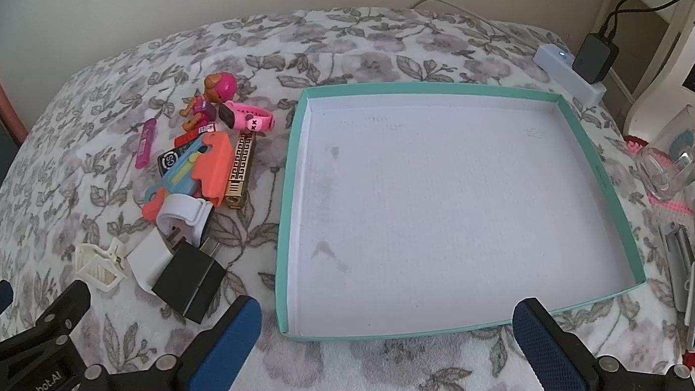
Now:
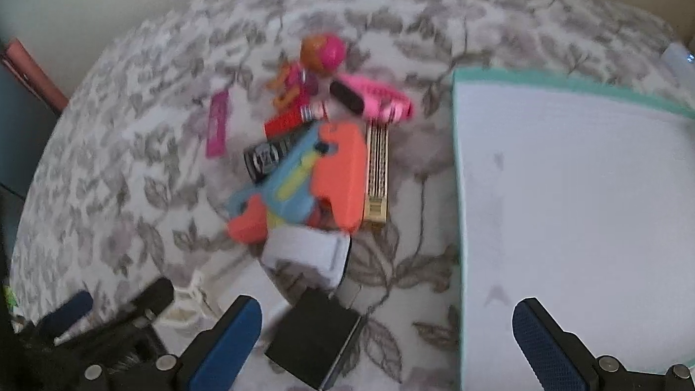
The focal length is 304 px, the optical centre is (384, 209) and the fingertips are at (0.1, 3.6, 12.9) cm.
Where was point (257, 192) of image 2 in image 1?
[162, 183]
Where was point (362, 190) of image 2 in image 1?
[225, 176]
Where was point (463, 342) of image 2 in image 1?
[287, 283]
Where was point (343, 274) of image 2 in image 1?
[205, 229]
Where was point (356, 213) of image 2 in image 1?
[217, 189]
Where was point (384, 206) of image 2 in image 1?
[241, 187]
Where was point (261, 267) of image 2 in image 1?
[158, 232]
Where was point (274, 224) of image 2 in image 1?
[165, 198]
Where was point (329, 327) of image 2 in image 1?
[193, 268]
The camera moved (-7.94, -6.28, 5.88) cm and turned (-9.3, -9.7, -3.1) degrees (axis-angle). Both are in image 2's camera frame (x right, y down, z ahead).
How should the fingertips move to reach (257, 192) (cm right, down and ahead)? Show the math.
Match in image 1: (162, 183)
Lens distortion: too large to triangulate
Estimated depth ~ 20.4 cm
Right of the camera ~ -9.1 cm
Down from the camera ~ -1.3 cm
From the fingertips = (right, down, depth) - fingertips = (-9.1, -1.3, 20.4) - (0.1, 3.6, 12.9) = (-9.2, -4.9, 7.5) cm
Is that point where the fingertips would close? no
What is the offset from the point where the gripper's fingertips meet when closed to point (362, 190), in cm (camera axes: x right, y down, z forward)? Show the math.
Match in image 1: (225, 176)
Lens distortion: too large to triangulate
Estimated depth ~ 18.4 cm
Right of the camera = (x - centre x) * depth / focal length = (362 - 384) * 18.4 / 304 = -1.3 cm
Down from the camera = (y - centre y) * depth / focal length = (190 - 209) * 18.4 / 304 = -1.1 cm
From the fingertips = (right, down, depth) - fingertips = (-1.3, -1.1, 18.4) - (0.1, 3.6, 12.9) = (-1.4, -4.7, 5.5) cm
Is that point where the fingertips would close? no
